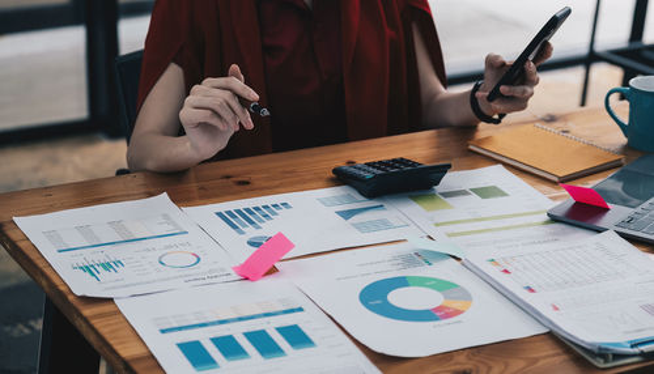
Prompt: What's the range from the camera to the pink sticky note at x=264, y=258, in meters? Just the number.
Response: 1.46

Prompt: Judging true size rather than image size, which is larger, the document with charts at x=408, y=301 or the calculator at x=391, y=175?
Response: document with charts

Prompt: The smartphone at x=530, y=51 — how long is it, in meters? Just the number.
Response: 0.16

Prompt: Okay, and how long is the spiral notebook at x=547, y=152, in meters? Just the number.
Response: 0.21

